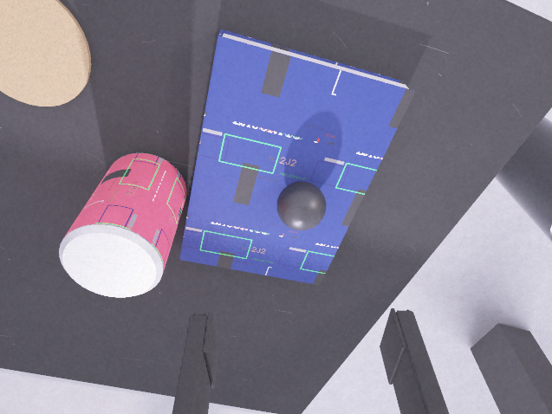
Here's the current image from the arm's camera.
[request] What is the true 3D distance from the spot at pixel (514, 283) to the book at (281, 144)?
[reply] about 1910 mm
[request] Nearer to camera: the spot at pixel (532, 380), or the can at (126, 228)?
[reply] the can at (126, 228)
[request] i need the depth for the spot at pixel (442, 75)
[reply] about 311 mm
[request] How far does the book at (281, 144) lie from the point of view of this shot?
[reply] about 322 mm
[request] Depth reading at the spot at pixel (514, 283)?
[reply] about 1814 mm
[request] how far is the can at (126, 228) from the ball at (301, 205) in real life
[reply] about 133 mm
[request] distance camera the coaster at (41, 52)
[reply] about 293 mm
